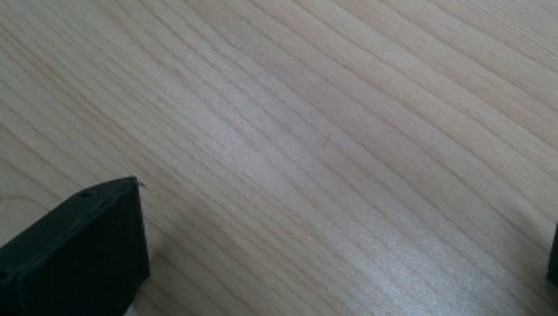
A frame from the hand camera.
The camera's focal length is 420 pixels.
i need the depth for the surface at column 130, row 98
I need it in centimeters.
About 12.3 centimeters.
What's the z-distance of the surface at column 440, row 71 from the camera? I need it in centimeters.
About 12.0 centimeters.
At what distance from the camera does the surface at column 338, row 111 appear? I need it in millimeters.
About 116 millimeters.
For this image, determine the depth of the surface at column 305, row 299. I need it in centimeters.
About 9.4 centimeters.
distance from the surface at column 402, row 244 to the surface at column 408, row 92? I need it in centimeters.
About 4.5 centimeters.
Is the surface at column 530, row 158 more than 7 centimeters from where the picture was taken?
Yes.
